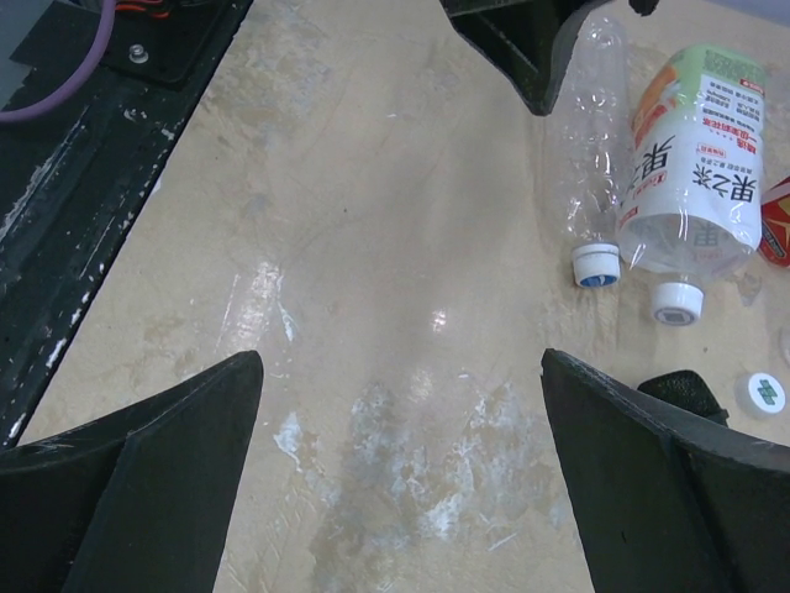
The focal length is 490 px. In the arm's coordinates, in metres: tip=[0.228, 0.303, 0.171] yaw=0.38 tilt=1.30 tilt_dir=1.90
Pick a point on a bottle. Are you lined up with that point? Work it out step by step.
Bottle: pixel (689, 209)
Going straight down, the gripper lands at: (356, 438)
Error right in the picture ~ 0.200 m
Error up in the picture ~ 0.135 m
Picture right, in the arm's axes = (cos(yaw), sin(yaw)) = (cos(0.38), sin(0.38)) = (0.929, 0.371)
Picture up, in the arm's axes = (-sin(yaw), cos(yaw)) = (-0.371, 0.929)
Move = error right * picture right + error up * picture up = 0.200 * (0.929, 0.371) + 0.135 * (-0.371, 0.929) = (0.136, 0.200) m
New position = tip + move = (0.228, 0.303) + (0.136, 0.200) = (0.364, 0.503) m
Distance to move = sqrt(0.136**2 + 0.200**2) = 0.242 m
Lined up (within 0.02 m)? 0.242 >= 0.02, so no
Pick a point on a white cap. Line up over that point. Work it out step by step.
White cap: pixel (596, 260)
Going straight down, the gripper lands at: (356, 438)
Error right in the picture ~ 0.156 m
Error up in the picture ~ 0.116 m
Picture right, in the arm's axes = (cos(yaw), sin(yaw)) = (cos(0.38), sin(0.38)) = (0.929, 0.371)
Picture up, in the arm's axes = (-sin(yaw), cos(yaw)) = (-0.371, 0.929)
Move = error right * picture right + error up * picture up = 0.156 * (0.929, 0.371) + 0.116 * (-0.371, 0.929) = (0.102, 0.166) m
New position = tip + move = (0.228, 0.303) + (0.102, 0.166) = (0.330, 0.469) m
Distance to move = sqrt(0.102**2 + 0.166**2) = 0.195 m
Lined up to begin with (within 0.02 m)? 0.195 >= 0.02, so no
